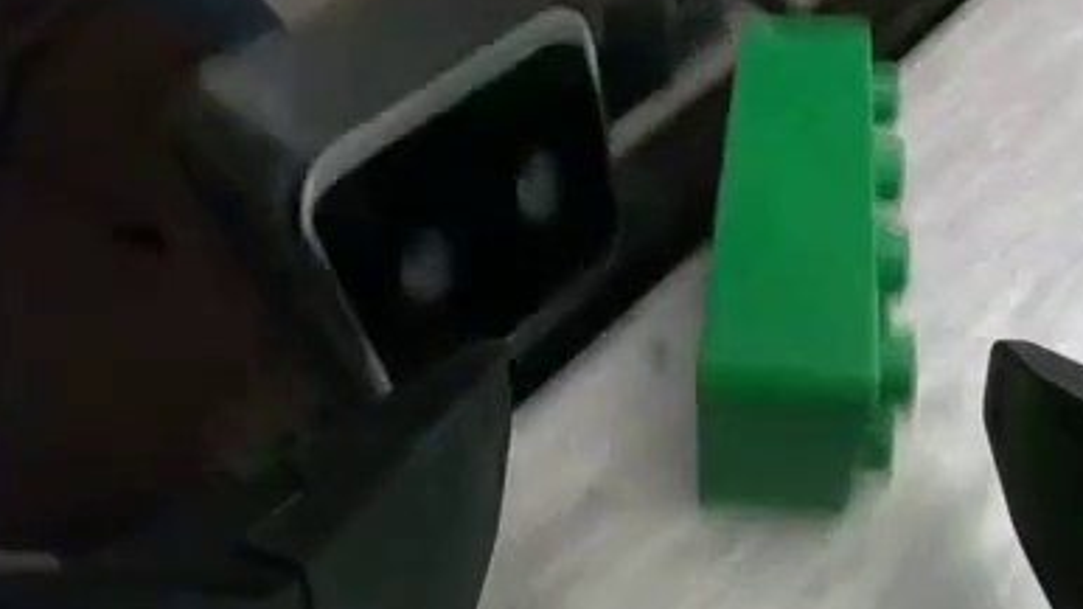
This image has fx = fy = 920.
The actual length of the long green block at (792,265) is close to 7.3 cm.
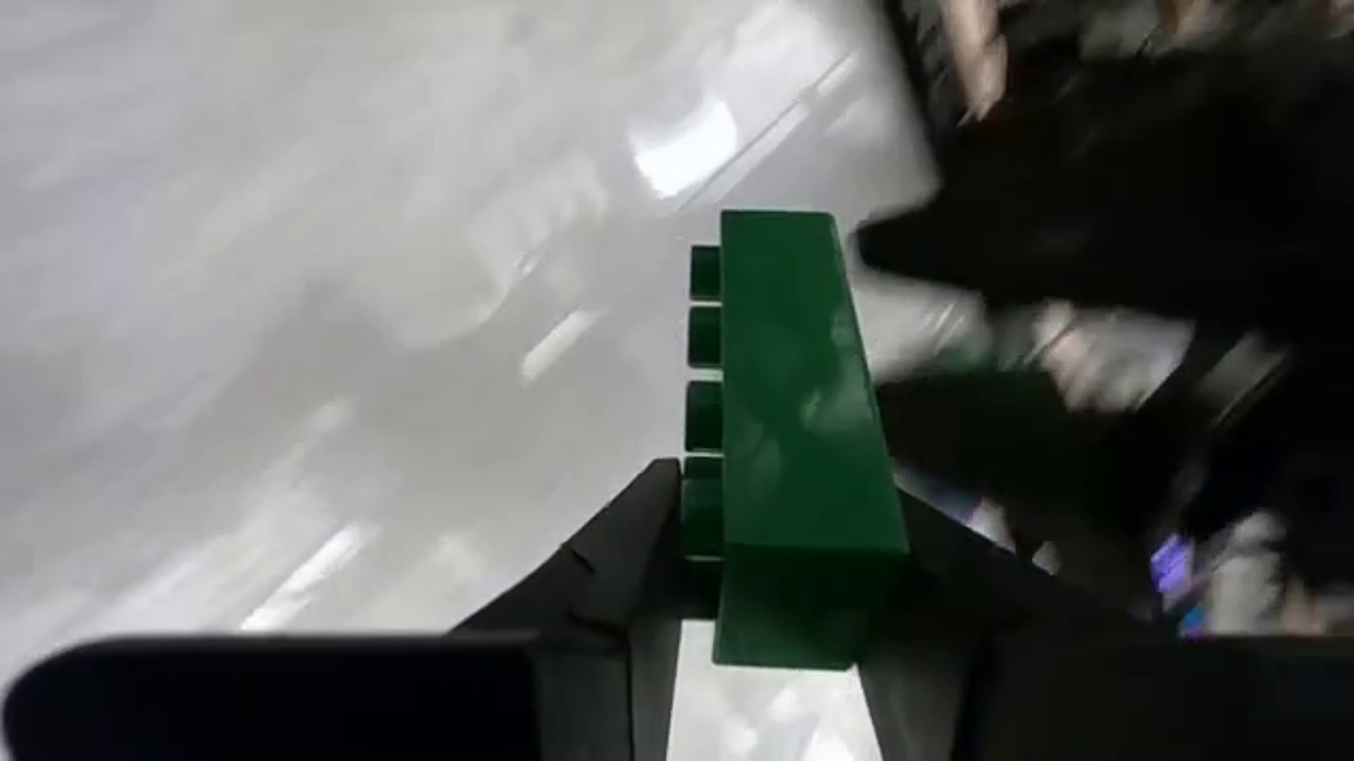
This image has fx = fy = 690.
The actual length of the long green brick at (788,476) is close to 6.8 cm.
